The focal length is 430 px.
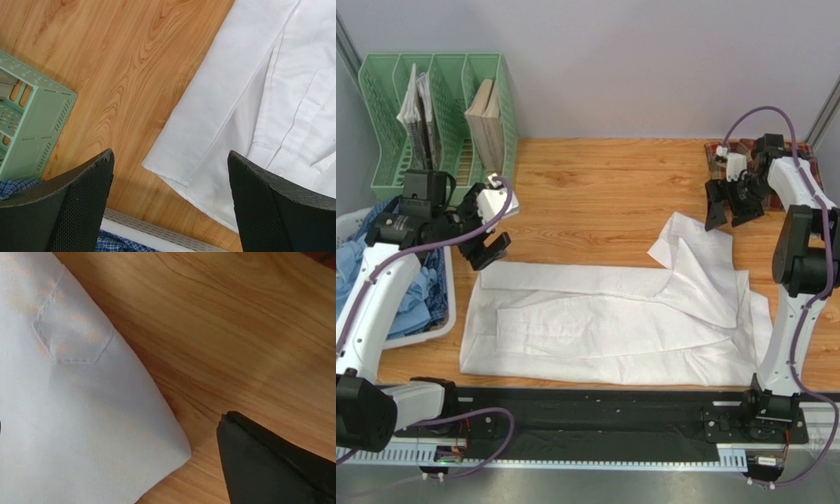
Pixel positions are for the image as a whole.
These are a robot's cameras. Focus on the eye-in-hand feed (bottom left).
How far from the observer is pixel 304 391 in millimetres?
169

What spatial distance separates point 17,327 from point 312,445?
12.7cm

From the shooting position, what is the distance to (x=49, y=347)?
171mm

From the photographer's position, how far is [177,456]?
187 mm

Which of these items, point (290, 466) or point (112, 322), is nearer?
point (290, 466)

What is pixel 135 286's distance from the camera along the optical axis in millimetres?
161

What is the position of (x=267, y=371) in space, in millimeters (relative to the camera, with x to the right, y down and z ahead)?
(36, -3, 168)

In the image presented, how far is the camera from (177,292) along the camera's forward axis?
6.27 inches

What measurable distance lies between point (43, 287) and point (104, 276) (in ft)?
0.077

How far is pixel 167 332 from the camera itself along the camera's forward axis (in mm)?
168

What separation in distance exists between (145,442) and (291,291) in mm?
83

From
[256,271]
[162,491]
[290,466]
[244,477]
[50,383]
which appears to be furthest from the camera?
[162,491]

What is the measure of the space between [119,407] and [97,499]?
0.055m

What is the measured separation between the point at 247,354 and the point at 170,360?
2.9cm

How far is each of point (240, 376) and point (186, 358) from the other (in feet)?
0.071

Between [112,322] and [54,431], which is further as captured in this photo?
[54,431]

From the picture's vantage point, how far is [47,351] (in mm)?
172

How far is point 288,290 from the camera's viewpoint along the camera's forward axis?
0.153 metres

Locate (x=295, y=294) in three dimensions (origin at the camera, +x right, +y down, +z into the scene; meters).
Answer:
(0.042, -0.028, 0.153)

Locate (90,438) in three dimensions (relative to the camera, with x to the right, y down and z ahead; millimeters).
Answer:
(-35, 27, 191)

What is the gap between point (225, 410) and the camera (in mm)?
180

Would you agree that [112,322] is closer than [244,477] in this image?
No

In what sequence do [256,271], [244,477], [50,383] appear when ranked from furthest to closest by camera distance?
[50,383], [256,271], [244,477]
